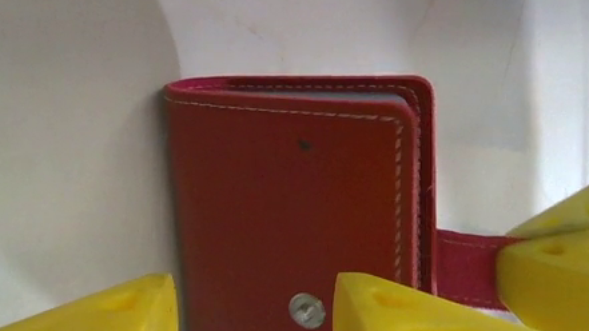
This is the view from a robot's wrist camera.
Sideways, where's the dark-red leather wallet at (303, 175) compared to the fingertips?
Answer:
1.2cm right.
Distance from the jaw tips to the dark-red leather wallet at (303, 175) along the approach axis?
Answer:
Estimated 3.8cm.
